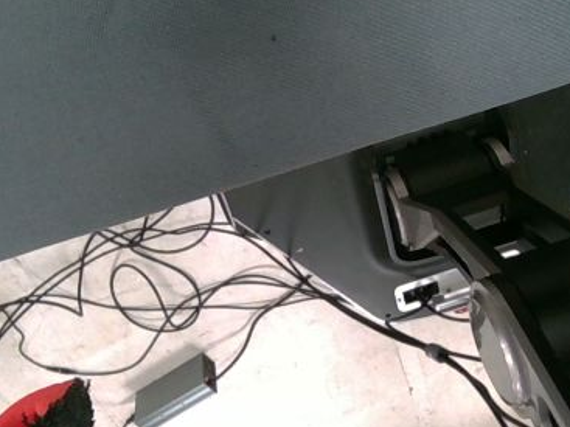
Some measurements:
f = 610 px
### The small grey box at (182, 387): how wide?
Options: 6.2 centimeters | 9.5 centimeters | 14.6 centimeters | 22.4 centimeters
9.5 centimeters

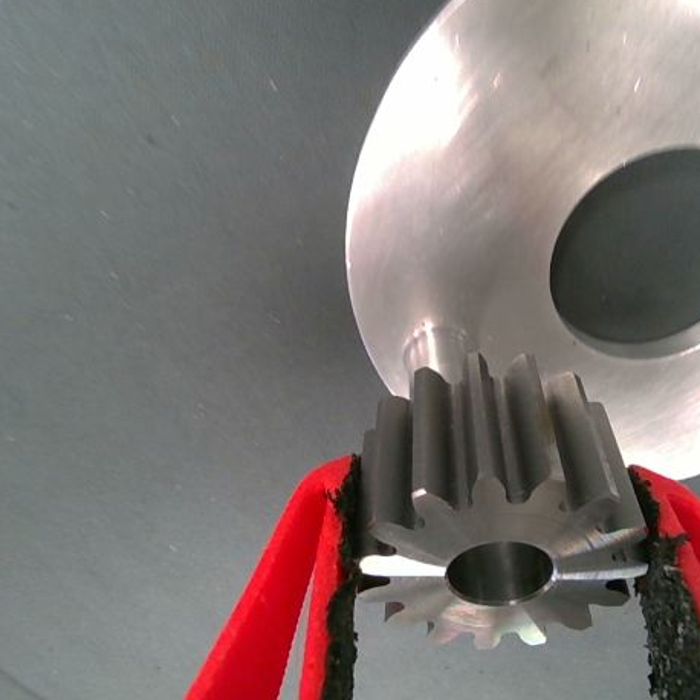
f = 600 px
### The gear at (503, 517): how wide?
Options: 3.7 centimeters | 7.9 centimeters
3.7 centimeters

